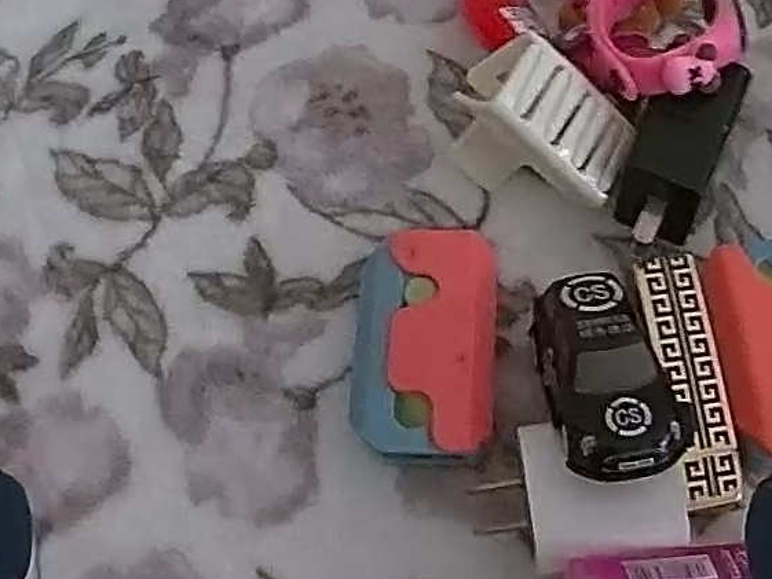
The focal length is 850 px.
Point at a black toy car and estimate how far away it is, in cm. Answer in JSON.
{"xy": [621, 420], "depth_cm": 19.8}
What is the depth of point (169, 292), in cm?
28.3
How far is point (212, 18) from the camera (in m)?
0.341
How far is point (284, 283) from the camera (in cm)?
27.8
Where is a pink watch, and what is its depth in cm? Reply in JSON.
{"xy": [690, 66], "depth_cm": 23.3}
